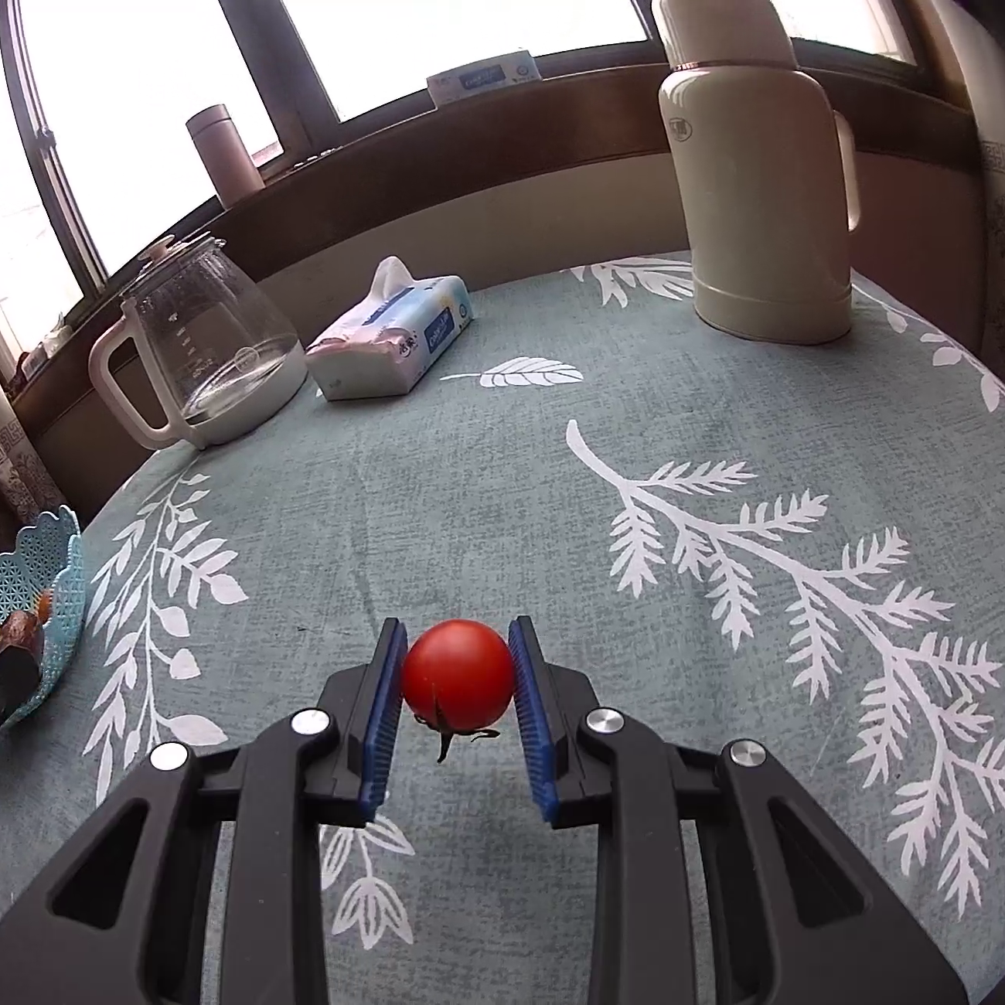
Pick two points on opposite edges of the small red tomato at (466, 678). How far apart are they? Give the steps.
Real span ~ 2.7 cm
Opposite edges: (409, 707), (511, 656)
Span in the image = sqrt((511 - 409)**2 + (707 - 656)**2) = 114 px
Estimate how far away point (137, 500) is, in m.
0.39
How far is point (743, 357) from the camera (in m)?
0.23
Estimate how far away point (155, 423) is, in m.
0.71
